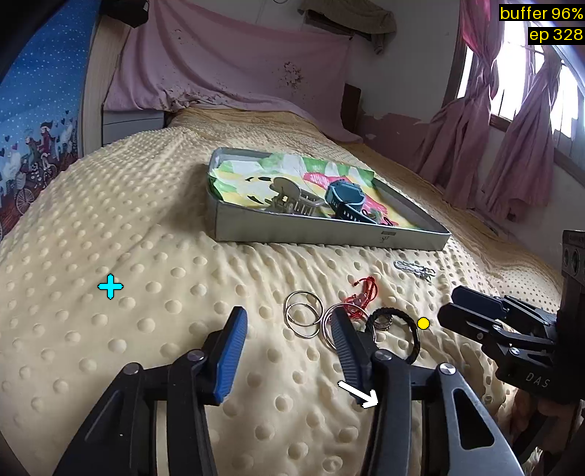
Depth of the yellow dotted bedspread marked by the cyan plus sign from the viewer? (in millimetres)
113 mm
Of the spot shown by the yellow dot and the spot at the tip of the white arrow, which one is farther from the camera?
The spot shown by the yellow dot
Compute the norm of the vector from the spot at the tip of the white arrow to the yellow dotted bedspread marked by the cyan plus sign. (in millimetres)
159 mm
